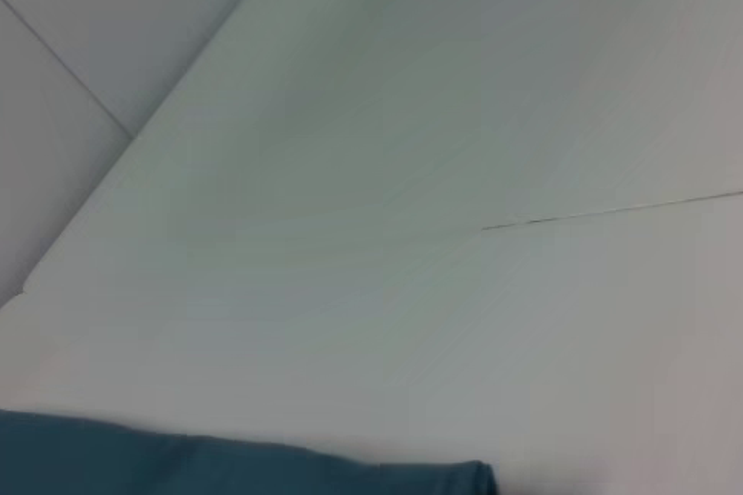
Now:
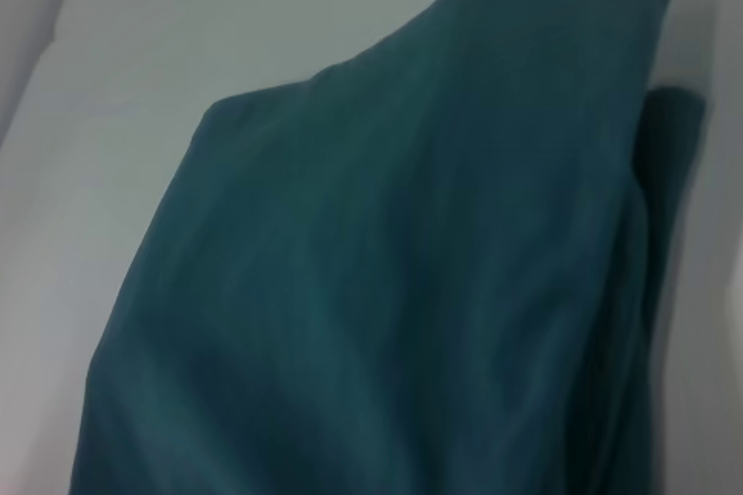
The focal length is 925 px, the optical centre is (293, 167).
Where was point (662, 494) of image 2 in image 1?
out of view
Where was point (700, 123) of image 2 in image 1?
out of view
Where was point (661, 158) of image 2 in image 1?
out of view
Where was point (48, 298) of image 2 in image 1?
out of view
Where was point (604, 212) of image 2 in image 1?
out of view
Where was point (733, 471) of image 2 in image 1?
out of view
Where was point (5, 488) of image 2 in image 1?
out of view
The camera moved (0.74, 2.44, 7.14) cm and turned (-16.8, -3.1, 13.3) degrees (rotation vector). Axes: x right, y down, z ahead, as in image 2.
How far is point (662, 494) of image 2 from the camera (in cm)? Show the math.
In image 1: out of view, so can't triangulate
Estimated depth ≈ 23.2 cm
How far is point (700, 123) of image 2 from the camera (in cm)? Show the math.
In image 1: out of view, so can't triangulate
Estimated depth ≈ 26.6 cm
